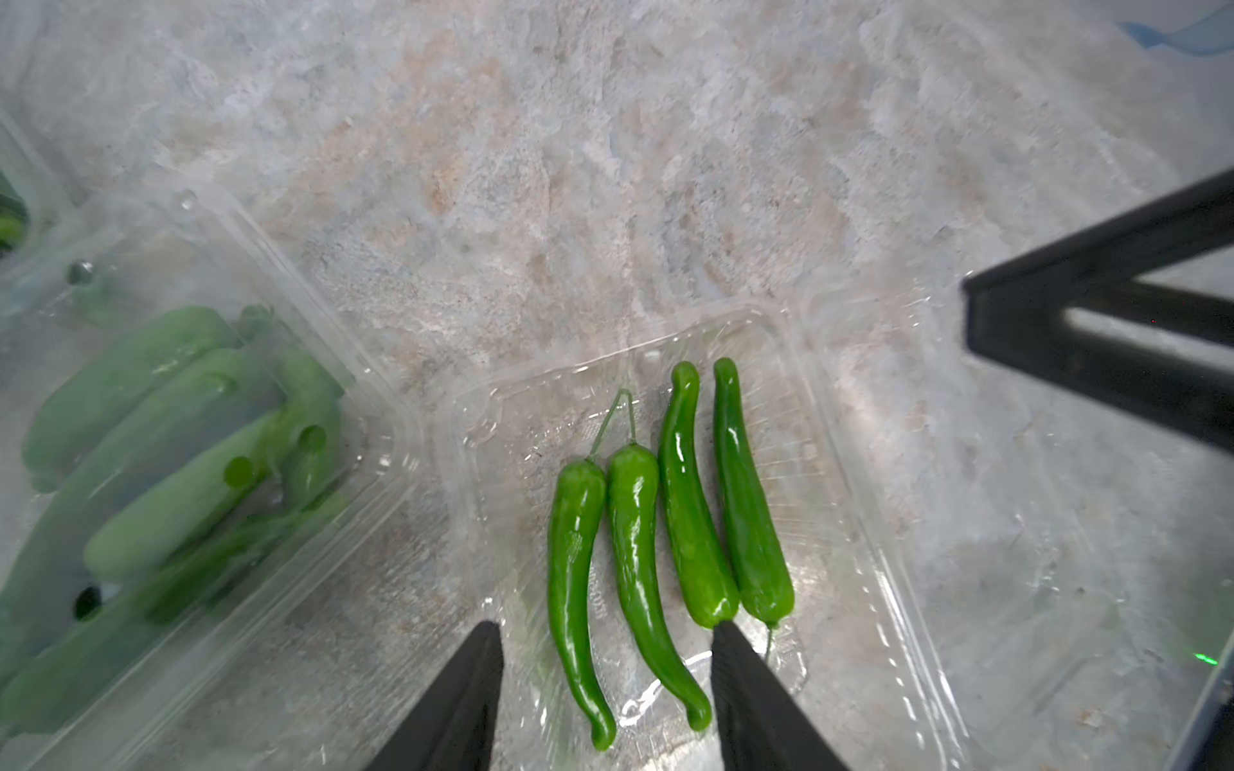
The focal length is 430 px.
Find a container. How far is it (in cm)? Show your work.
Location: (160, 250)
Opposite edges: (210, 186), (210, 680)
Apparent span = 680 - 186 = 494 px
True span ≈ 20.1 cm
Depth = focal length * true span / apparent span = 430 * 20.1 / 494 = 17.5 cm
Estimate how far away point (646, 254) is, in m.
0.208
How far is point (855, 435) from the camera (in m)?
0.201
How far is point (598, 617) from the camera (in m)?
0.186
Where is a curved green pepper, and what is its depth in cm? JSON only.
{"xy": [760, 568], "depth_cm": 17.4}
